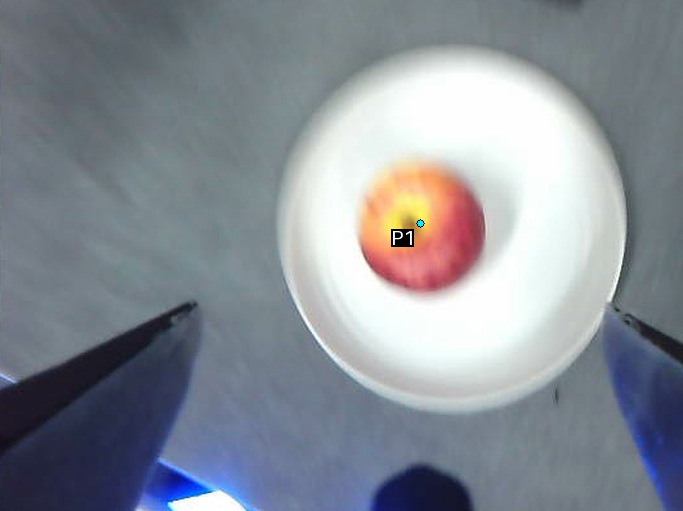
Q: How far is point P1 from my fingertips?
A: About 17.5 cm.
